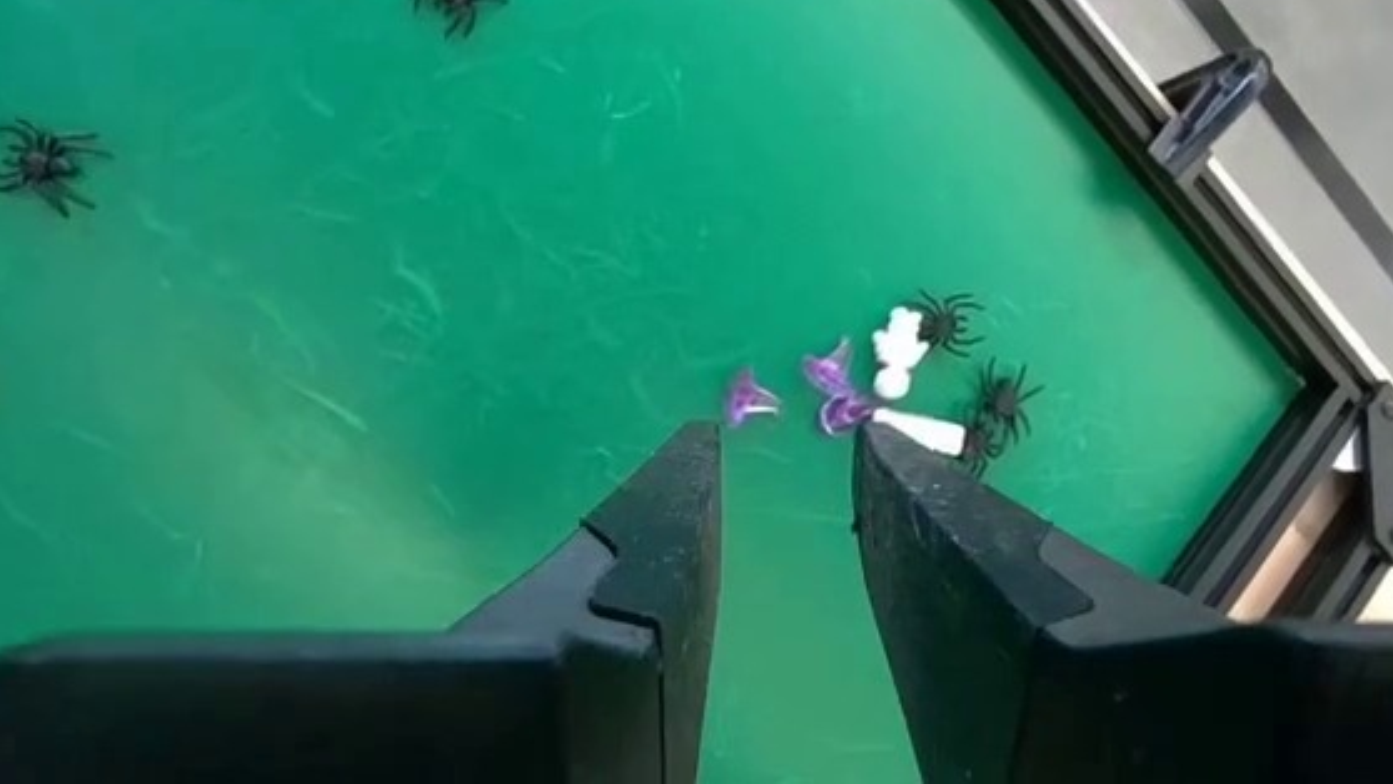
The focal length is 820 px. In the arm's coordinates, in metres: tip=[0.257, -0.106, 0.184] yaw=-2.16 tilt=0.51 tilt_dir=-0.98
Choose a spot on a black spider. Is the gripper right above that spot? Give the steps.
Black spider: pixel (43, 151)
Going straight down, the gripper lands at: (649, 437)
Gap right in the image ~ -0.195 m
Gap up in the image ~ 0.091 m
Image right, in the arm's axes = (cos(yaw), sin(yaw)) = (cos(-2.16), sin(-2.16)) = (-0.556, -0.831)
Image up, in the arm's axes = (-sin(yaw), cos(yaw)) = (0.831, -0.556)
Move = gap right * image right + gap up * image up = -0.195 * (-0.556, -0.831) + 0.091 * (0.831, -0.556) = (0.184, 0.111) m
Target = tip + move = (0.257, -0.106) + (0.184, 0.111) = (0.441, 0.005) m
Distance to move = sqrt(0.184**2 + 0.111**2) = 0.215 m
Lined up (within 0.02 m)? 0.215 >= 0.02, so no
